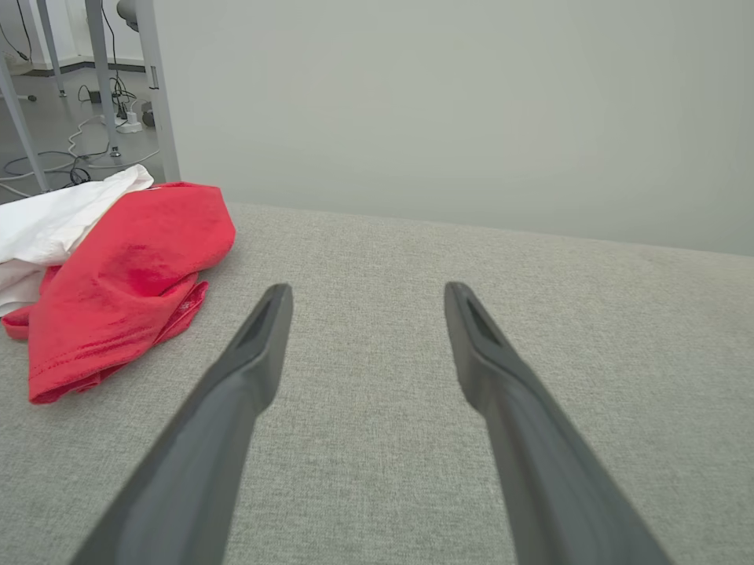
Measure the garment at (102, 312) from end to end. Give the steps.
Real span ≈ 18.5 cm
Opposite edges: (29, 385), (221, 196)
Span in the image = √((221 − 29)² + (385 − 196)²) = 269 px
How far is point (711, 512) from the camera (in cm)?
19.6
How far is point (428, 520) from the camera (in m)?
0.186
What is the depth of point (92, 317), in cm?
21.7
